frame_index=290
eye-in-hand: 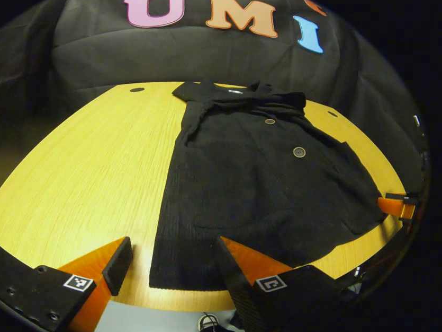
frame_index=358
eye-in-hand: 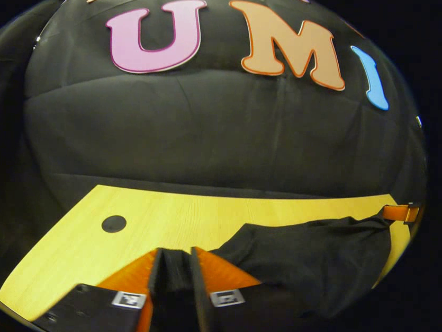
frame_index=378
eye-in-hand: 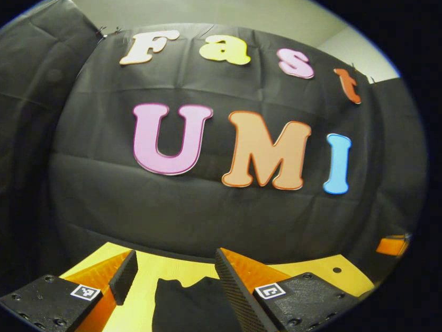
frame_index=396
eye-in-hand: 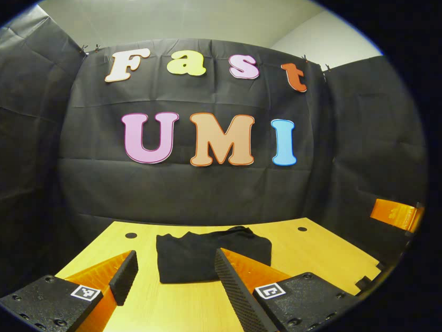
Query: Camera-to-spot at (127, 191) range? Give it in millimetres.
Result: 743 millimeters
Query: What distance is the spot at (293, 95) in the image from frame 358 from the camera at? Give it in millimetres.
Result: 370 millimeters
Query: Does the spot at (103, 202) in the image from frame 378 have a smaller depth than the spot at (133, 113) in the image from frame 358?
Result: nope
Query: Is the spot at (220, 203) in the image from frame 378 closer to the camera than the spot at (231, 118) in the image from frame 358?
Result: nope
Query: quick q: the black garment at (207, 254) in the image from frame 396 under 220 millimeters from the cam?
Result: nope
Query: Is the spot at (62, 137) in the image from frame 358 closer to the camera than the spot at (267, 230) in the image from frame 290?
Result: nope
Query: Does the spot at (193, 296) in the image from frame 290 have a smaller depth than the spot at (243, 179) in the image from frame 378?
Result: yep
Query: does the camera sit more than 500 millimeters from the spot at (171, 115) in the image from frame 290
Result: nope
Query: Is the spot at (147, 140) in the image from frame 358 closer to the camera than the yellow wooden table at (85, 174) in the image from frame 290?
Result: nope
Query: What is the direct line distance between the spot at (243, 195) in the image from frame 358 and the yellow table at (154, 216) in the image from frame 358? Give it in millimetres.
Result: 262 millimeters
